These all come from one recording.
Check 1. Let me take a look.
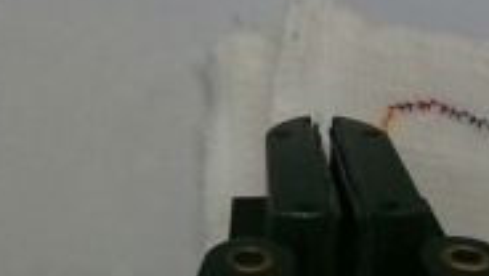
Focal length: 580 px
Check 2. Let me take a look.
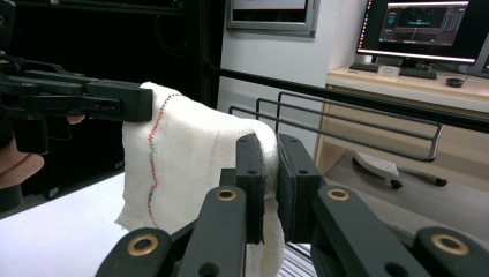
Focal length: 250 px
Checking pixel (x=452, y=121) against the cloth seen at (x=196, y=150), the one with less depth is the cloth seen at (x=196, y=150).
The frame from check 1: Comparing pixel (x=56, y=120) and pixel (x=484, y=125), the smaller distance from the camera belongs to pixel (x=484, y=125).
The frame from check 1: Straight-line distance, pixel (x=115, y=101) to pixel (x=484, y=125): 3.8 in.
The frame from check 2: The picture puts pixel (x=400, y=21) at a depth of 56.7 in.
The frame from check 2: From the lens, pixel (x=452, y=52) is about 52.6 in away.
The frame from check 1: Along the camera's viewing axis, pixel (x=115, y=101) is 6.3 in out.
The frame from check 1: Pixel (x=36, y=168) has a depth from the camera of 5.9 in.
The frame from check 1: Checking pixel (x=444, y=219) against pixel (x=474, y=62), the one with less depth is pixel (x=444, y=219).
